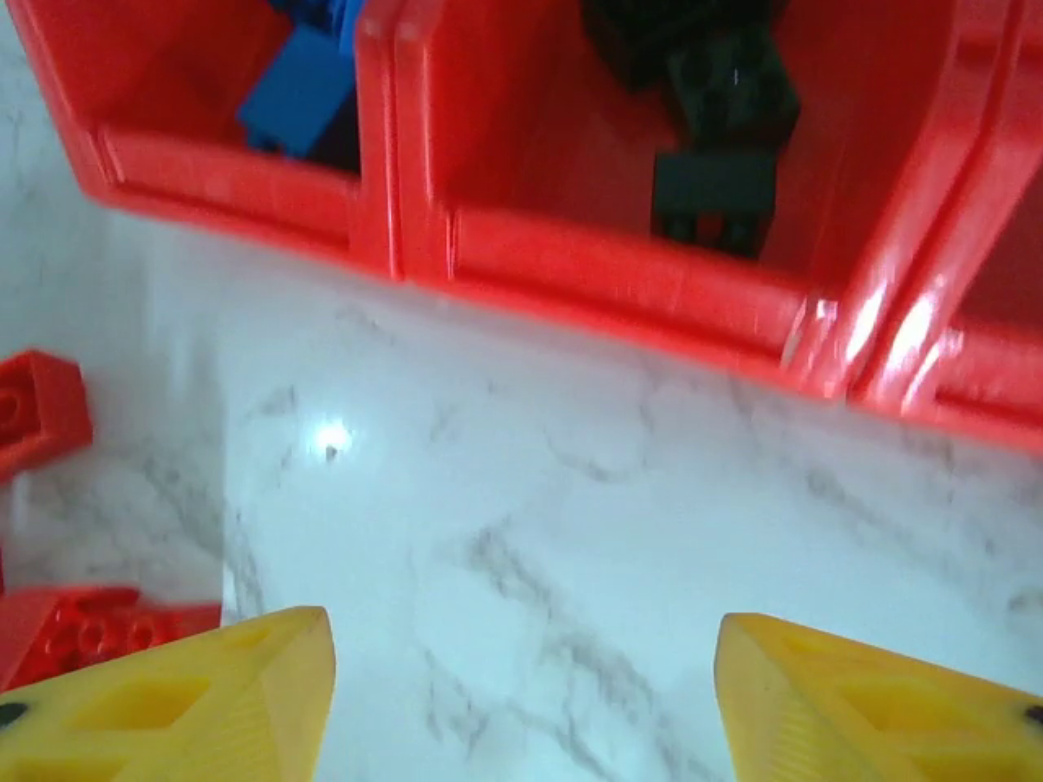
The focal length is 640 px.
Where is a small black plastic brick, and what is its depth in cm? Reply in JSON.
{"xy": [734, 88], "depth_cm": 18.8}
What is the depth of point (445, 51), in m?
0.149
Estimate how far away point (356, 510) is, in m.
0.200
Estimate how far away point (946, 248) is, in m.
0.125
